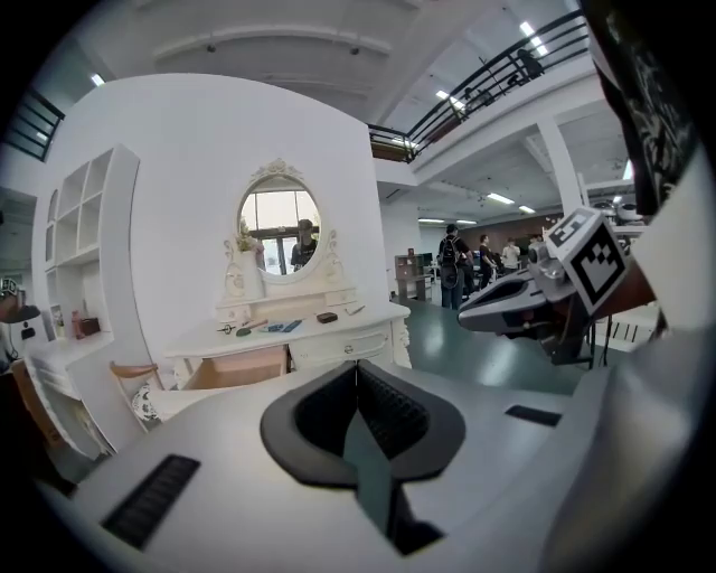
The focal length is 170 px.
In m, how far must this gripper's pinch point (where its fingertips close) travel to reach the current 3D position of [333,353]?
0.530

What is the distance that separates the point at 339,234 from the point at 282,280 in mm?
423

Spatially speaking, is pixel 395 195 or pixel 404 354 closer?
pixel 404 354

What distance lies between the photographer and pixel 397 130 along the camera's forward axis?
113.69 inches

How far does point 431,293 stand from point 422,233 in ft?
6.439

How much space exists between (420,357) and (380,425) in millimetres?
1715

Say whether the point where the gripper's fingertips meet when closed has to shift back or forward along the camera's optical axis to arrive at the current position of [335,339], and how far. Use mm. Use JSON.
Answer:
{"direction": "forward", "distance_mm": 473}

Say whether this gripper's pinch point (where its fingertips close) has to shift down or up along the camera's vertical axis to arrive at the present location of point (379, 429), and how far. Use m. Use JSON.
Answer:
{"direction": "down", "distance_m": 0.029}

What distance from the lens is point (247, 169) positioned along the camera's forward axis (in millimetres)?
748

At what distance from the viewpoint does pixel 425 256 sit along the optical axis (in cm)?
472.9

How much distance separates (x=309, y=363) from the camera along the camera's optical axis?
0.573 metres

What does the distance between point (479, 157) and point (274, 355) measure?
345.9 centimetres

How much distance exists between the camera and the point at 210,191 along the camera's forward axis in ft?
2.292

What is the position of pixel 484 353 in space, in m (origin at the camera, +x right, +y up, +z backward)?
(1.292, -0.718, -1.373)

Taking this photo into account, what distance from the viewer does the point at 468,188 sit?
358.3 centimetres

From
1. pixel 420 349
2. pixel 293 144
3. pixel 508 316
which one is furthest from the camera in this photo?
pixel 420 349

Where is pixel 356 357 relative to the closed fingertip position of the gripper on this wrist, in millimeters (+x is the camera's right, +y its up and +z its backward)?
(-7, -237, -500)

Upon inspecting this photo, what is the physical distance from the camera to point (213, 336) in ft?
1.725

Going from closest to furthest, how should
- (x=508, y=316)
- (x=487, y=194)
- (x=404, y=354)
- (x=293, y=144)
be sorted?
(x=508, y=316) < (x=404, y=354) < (x=293, y=144) < (x=487, y=194)

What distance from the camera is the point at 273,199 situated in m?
0.850

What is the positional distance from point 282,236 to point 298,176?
36.6cm

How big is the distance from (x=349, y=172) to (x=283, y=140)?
18.24 inches

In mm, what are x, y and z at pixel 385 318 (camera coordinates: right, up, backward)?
(114, -142, -637)

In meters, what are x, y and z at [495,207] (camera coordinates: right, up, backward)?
(4.655, 2.486, -4.429)

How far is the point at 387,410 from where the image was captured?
72 millimetres

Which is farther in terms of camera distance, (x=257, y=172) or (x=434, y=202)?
(x=434, y=202)

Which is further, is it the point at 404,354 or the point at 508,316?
the point at 404,354
